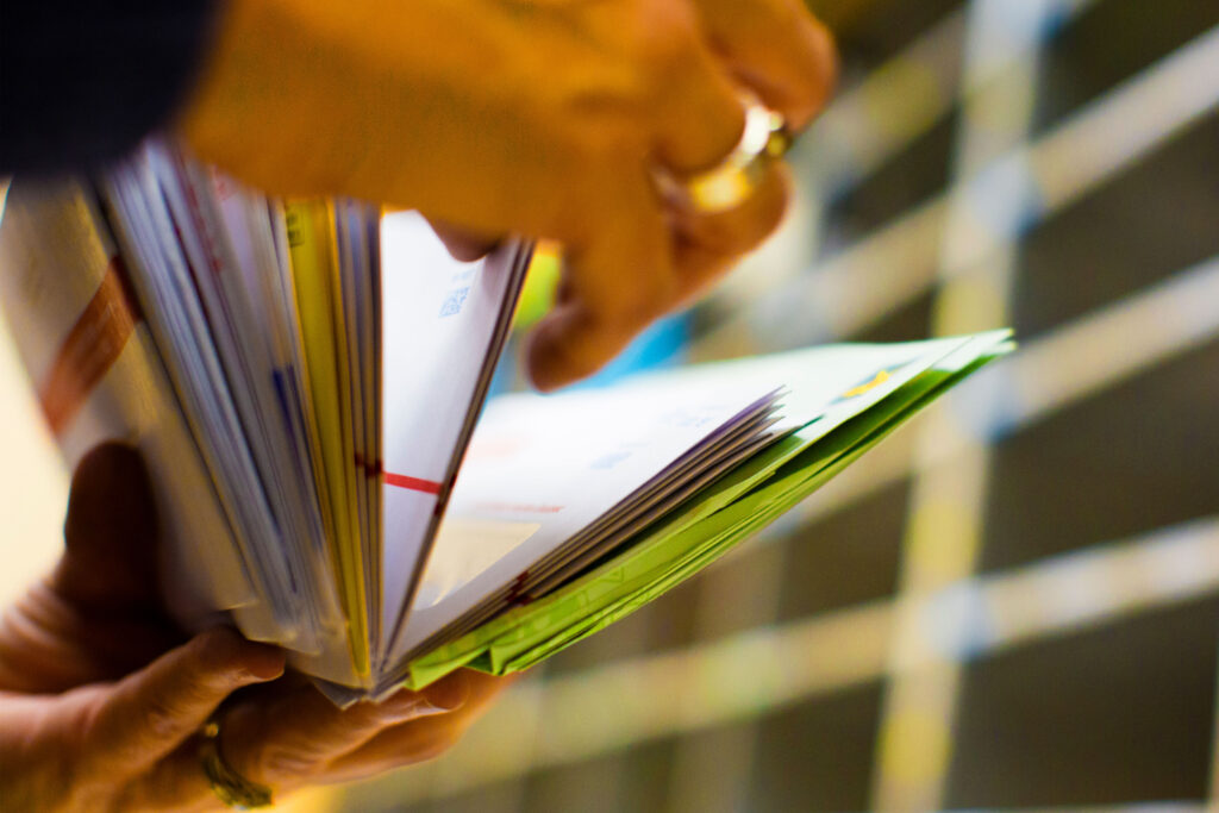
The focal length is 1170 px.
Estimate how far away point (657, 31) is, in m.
0.283
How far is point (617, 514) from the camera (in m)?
0.257
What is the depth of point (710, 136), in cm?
30.0
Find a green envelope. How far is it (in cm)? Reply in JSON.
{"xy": [701, 525], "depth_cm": 26.4}
